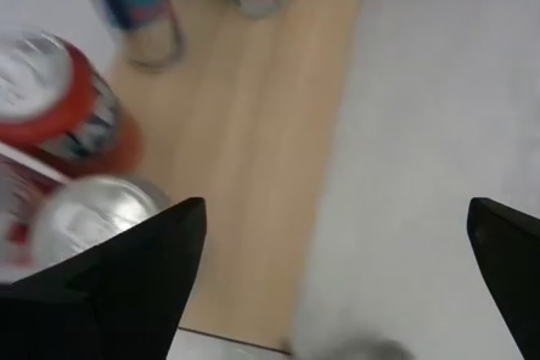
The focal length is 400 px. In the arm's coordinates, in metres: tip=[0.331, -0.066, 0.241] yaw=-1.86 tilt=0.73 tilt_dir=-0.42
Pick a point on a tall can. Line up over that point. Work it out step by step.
Tall can: pixel (39, 100)
Spot straight below the gripper: (280, 266)
Error right in the picture: about -0.130 m
Error up in the picture: about 0.070 m
Picture right, in the arm's axes = (cos(yaw), sin(yaw)) = (cos(-1.86), sin(-1.86)) = (-0.285, -0.958)
Picture up, in the arm's axes = (-sin(yaw), cos(yaw)) = (0.958, -0.285)
Move = error right * picture right + error up * picture up = -0.130 * (-0.285, -0.958) + 0.070 * (0.958, -0.285) = (0.104, 0.105) m
Target = tip + move = (0.331, -0.066) + (0.104, 0.105) = (0.435, 0.039) m
Length of the move = sqrt(0.104^2 + 0.105^2) = 0.148 m
Lined up already (within 0.02 m)? 0.148 >= 0.02, so no
